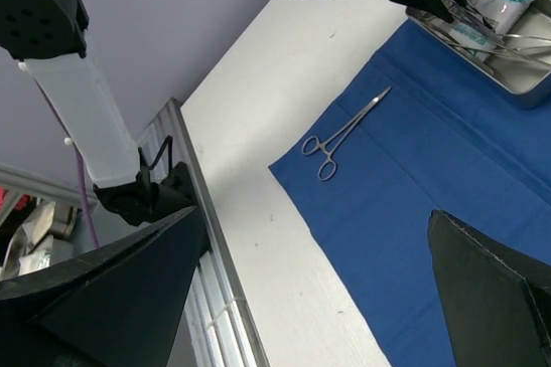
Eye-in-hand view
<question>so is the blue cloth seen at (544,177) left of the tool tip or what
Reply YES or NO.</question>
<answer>NO</answer>
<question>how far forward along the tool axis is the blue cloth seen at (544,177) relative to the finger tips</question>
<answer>0.131 metres</answer>
